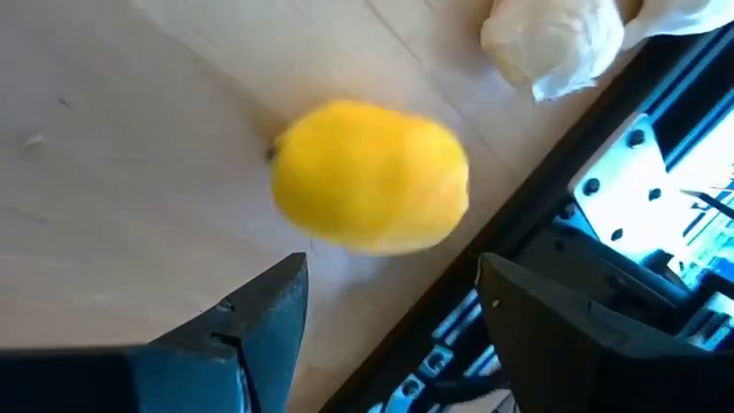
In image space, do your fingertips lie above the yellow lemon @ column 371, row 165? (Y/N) N
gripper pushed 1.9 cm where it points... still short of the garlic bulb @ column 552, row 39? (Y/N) Y
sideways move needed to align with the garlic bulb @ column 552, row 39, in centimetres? right: 5.1
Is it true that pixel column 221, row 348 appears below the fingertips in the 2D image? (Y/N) Y
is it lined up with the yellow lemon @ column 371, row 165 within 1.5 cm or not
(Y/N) N
